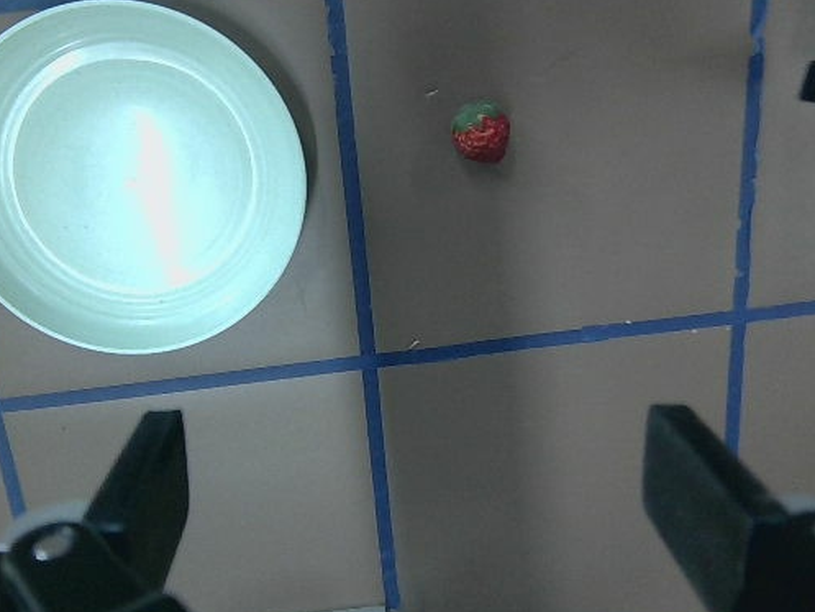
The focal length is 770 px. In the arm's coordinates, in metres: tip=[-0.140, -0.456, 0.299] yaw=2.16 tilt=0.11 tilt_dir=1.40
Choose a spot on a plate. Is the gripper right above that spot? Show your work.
Plate: at (122, 169)
Going straight down, the gripper lands at: (349, 163)
Error right in the picture ~ -0.129 m
Error up in the picture ~ 0.001 m
Picture right, in the arm's axes = (cos(yaw), sin(yaw)) = (cos(2.16), sin(2.16)) = (-0.556, 0.831)
Picture up, in the arm's axes = (-sin(yaw), cos(yaw)) = (-0.831, -0.556)
Move = error right * picture right + error up * picture up = -0.129 * (-0.556, 0.831) + 0.001 * (-0.831, -0.556) = (0.071, -0.108) m
Goal = tip + move = (-0.140, -0.456) + (0.071, -0.108) = (-0.069, -0.564) m
Distance to move = sqrt(0.071**2 + (-0.108)**2) = 0.129 m
Lined up (within 0.02 m)? 0.129 >= 0.02, so no
